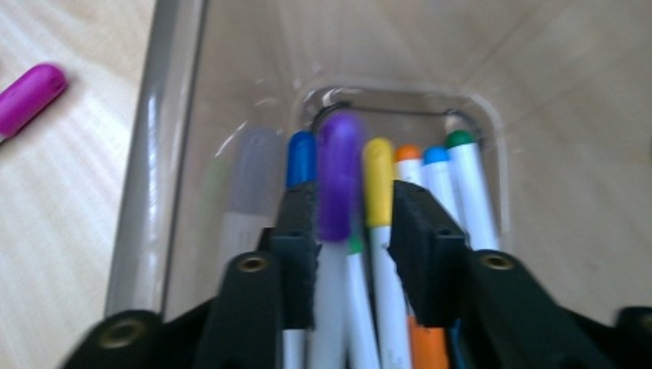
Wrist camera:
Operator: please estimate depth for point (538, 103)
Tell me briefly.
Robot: From where the picture was taken, point (538, 103) is about 0.208 metres away.
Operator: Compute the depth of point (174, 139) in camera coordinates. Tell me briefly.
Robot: Point (174, 139) appears at a camera distance of 0.193 metres.
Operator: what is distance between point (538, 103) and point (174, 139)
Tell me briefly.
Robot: The Euclidean distance from point (538, 103) to point (174, 139) measures 0.223 metres.
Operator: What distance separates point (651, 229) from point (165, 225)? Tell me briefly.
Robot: Point (651, 229) and point (165, 225) sit about 0.283 metres from each other.
